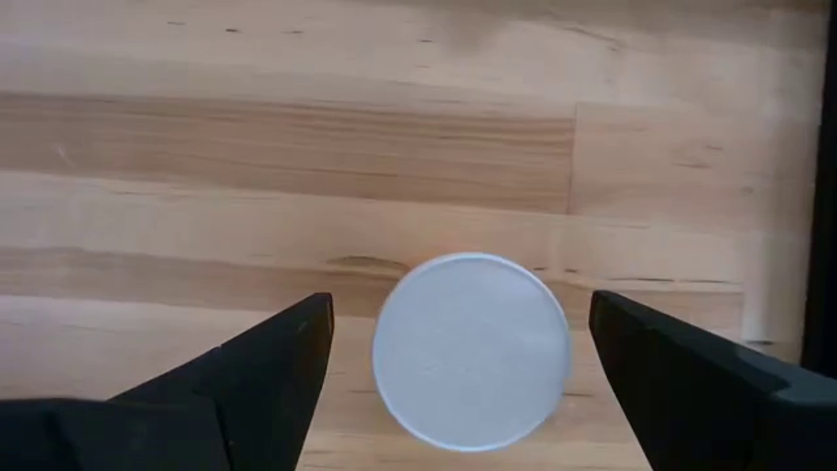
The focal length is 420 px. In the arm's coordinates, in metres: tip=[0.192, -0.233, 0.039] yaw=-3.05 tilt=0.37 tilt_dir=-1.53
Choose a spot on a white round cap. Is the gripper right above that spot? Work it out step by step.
White round cap: pixel (472, 352)
Going straight down, the gripper lands at: (468, 306)
Error right in the picture ~ -0.001 m
Error up in the picture ~ -0.008 m
Picture right, in the arm's axes = (cos(yaw), sin(yaw)) = (cos(-3.05), sin(-3.05)) = (-0.996, -0.091)
Picture up, in the arm's axes = (-sin(yaw), cos(yaw)) = (0.091, -0.996)
Move = error right * picture right + error up * picture up = -0.001 * (-0.996, -0.091) + (-0.008) * (0.091, -0.996) = (0.000, 0.008) m
New position = tip + move = (0.192, -0.233) + (0.000, 0.008) = (0.192, -0.225) m
Distance to move = sqrt(0.000**2 + 0.008**2) = 0.008 m
Lined up (within 0.02 m)? 0.008 < 0.02, so yes
